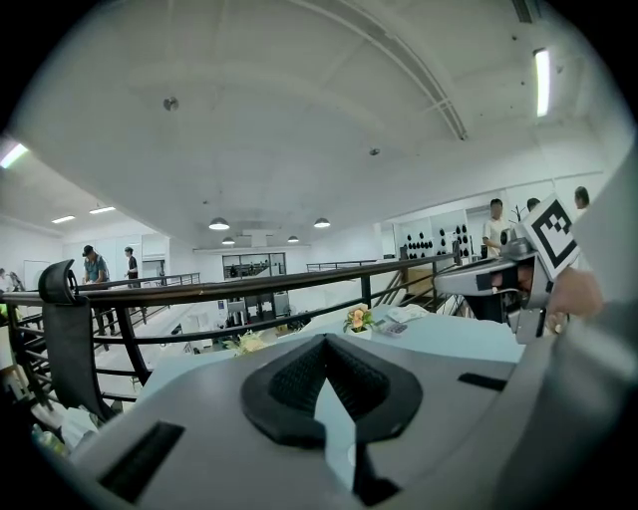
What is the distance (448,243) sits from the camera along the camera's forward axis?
3.79 meters

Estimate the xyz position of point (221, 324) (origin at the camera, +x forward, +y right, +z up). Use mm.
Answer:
(5534, -4342, -2846)

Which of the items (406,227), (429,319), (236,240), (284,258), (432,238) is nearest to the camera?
(429,319)

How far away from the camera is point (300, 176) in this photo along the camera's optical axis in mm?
3709

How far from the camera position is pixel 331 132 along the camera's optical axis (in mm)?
2392

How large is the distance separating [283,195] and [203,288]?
4.52 metres

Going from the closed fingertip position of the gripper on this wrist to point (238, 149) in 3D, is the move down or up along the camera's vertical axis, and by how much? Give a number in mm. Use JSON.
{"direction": "up", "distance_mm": 2245}

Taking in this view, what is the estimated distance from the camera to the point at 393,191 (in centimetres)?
341.8

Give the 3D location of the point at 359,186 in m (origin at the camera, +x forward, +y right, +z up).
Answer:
(4.173, 1.107, 2.146)

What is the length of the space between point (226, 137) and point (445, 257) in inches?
166.31

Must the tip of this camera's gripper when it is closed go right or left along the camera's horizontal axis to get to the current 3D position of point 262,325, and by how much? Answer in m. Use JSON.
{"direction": "left", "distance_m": 0.297}

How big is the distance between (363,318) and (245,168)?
3940 mm

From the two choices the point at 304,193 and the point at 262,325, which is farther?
the point at 304,193

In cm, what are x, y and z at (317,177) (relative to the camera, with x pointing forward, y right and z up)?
(384.5, -12.7, 222.5)

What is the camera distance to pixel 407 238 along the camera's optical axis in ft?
16.05

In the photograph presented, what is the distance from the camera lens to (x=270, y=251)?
680.1cm

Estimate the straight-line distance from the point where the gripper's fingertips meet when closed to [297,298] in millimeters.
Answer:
7145

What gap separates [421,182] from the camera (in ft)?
9.30

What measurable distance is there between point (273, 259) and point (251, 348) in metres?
6.77

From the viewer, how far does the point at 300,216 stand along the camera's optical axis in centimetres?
600.9

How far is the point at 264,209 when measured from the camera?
5.11 meters

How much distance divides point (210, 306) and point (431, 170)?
8.63 metres

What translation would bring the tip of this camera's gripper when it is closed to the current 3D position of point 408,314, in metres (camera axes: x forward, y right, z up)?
(0.535, 0.405, -0.215)

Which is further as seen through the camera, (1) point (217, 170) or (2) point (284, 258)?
(2) point (284, 258)

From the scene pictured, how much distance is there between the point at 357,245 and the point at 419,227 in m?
2.21

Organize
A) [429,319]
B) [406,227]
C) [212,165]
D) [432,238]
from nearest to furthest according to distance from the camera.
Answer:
[429,319], [212,165], [432,238], [406,227]
